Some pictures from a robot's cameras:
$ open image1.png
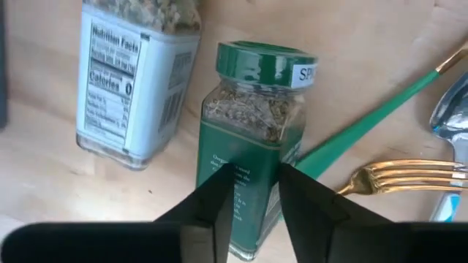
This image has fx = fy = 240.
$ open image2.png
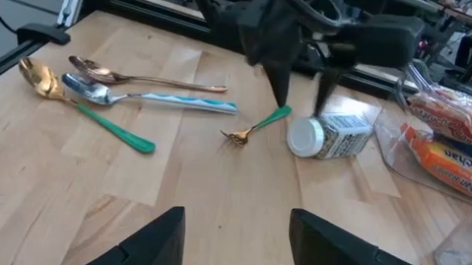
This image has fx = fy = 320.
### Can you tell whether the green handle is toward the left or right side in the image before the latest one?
right

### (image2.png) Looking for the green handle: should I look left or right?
left

